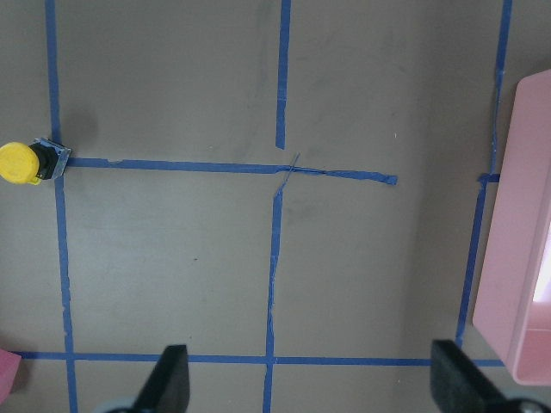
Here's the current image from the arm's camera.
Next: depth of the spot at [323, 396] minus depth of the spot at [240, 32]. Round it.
About 0.09 meters
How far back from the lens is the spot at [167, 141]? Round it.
About 0.44 meters
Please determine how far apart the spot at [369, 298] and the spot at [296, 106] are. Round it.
About 0.24 meters
